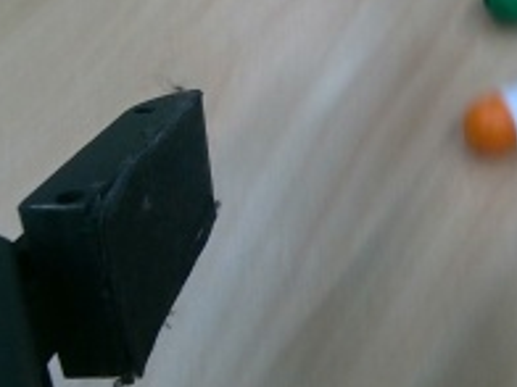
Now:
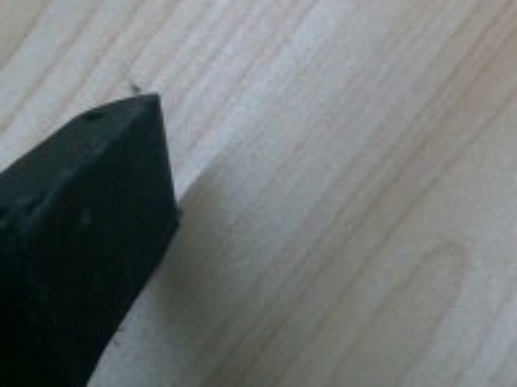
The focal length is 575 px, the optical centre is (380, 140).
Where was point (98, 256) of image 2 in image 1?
on the gripper
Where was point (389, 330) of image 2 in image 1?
out of view
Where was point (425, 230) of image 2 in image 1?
out of view
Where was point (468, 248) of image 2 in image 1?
out of view
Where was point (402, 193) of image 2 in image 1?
out of view
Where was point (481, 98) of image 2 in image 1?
out of view
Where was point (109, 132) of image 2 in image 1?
on the gripper
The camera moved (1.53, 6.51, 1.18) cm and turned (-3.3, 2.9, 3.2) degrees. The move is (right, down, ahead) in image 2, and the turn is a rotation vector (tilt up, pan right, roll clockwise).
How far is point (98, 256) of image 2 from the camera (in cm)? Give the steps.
Same point in image 1: it moves with the camera, so can't triangulate
Depth ≈ 6.9 cm
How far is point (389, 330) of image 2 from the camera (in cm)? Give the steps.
Same point in image 1: out of view, so can't triangulate
Depth ≈ 9.1 cm
